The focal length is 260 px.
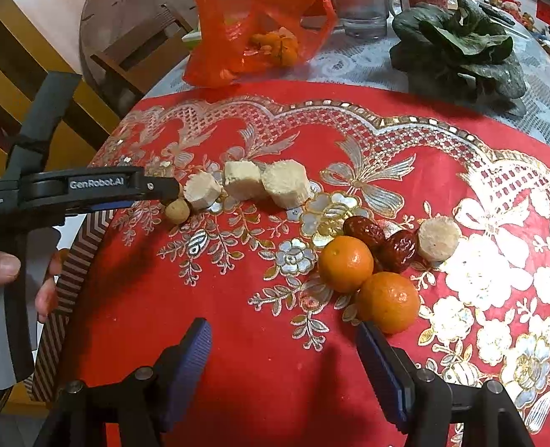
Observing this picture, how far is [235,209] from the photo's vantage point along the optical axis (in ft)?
0.690

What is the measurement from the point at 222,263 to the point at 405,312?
0.432 feet

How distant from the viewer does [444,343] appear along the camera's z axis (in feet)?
0.377

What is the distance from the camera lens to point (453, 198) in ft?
0.508

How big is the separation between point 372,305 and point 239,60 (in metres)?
0.309

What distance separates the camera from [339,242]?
0.141 metres

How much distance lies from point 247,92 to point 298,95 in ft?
0.243

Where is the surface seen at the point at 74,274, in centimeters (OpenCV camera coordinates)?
(-23.7, 5.1, 23.1)

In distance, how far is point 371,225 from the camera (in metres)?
0.152

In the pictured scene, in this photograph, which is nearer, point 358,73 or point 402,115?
point 402,115

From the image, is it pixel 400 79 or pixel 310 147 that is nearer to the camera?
pixel 310 147

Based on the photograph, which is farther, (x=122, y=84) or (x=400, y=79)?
(x=122, y=84)

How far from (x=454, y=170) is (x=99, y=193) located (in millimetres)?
245

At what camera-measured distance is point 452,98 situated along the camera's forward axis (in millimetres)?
198

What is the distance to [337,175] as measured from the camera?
0.638 feet

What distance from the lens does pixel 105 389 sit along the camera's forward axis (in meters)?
0.061

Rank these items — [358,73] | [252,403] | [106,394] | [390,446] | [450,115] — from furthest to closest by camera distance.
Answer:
[358,73] → [450,115] → [252,403] → [390,446] → [106,394]

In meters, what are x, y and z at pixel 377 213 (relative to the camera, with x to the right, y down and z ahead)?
(0.071, -0.008, 0.169)

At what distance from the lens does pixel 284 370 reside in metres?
0.139

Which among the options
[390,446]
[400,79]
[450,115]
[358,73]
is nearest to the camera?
[390,446]

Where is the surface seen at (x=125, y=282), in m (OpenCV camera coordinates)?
(-0.147, 0.054, 0.217)

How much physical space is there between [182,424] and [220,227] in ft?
0.522

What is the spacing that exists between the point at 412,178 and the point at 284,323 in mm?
140
